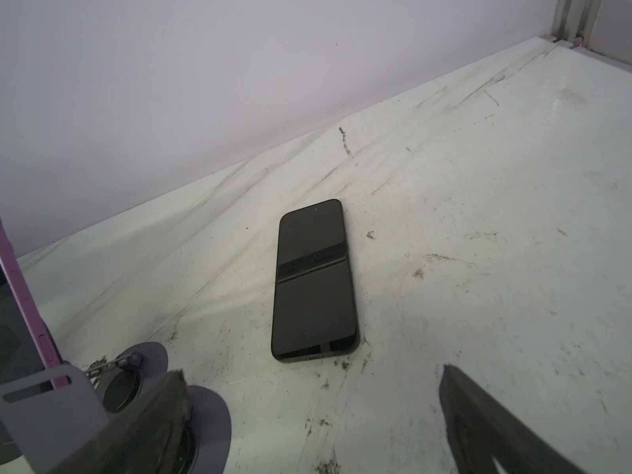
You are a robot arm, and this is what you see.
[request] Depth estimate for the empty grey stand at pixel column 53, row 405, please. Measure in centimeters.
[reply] About 13.0 cm
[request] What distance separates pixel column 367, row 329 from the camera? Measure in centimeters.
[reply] About 20.4 cm
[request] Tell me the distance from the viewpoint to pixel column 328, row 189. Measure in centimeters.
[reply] About 31.4 cm
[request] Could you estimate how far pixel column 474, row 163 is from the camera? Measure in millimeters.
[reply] About 262 mm
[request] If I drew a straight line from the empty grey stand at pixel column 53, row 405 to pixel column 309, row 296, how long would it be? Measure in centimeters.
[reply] About 16.1 cm
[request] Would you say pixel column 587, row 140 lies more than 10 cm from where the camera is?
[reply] Yes
